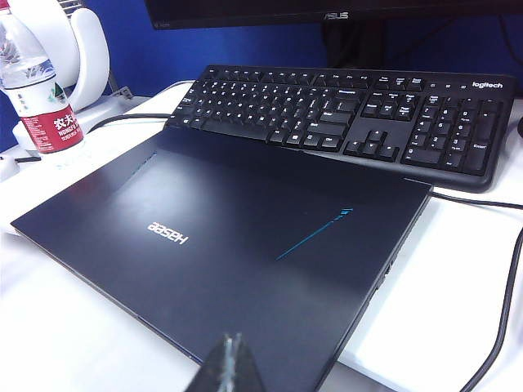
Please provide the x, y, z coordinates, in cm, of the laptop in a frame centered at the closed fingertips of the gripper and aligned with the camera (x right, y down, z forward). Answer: [-3.6, -0.2, 23.0]
